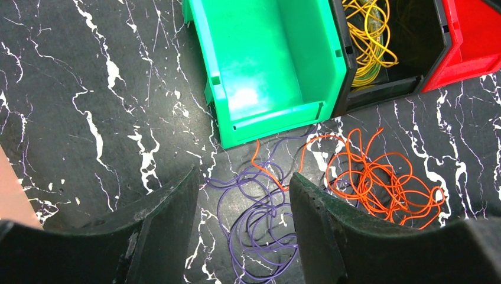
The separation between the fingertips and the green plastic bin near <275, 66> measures 7 in.
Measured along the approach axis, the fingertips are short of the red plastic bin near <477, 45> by 9 in.
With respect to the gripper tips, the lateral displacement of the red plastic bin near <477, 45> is 12 in to the right.
